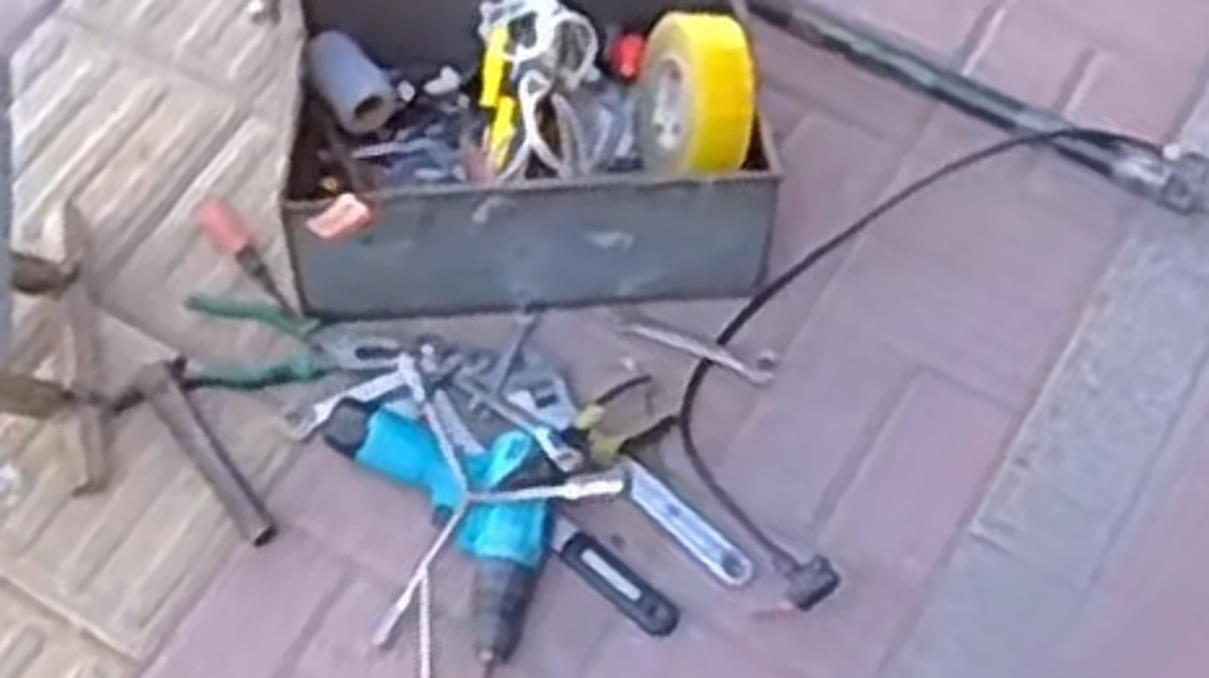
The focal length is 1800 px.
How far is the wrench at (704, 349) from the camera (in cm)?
157.0
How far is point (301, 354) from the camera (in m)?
1.560
